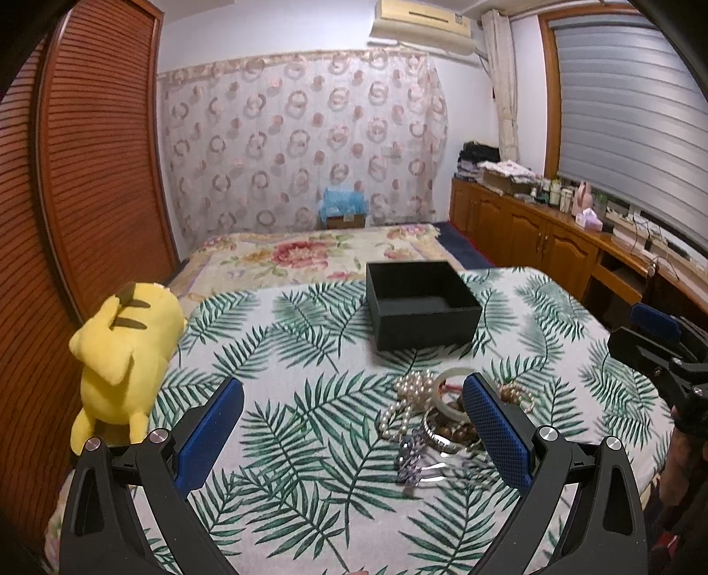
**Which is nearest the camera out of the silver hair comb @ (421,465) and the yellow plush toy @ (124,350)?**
I'd say the silver hair comb.

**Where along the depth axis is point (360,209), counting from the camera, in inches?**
Close to 81.4 in.

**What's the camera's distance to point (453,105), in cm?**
Roughly 177.7 cm from the viewpoint.

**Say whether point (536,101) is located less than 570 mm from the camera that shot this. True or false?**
False.

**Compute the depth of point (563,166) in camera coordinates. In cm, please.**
It's about 136.4 cm away.

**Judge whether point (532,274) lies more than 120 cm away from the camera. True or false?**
False.

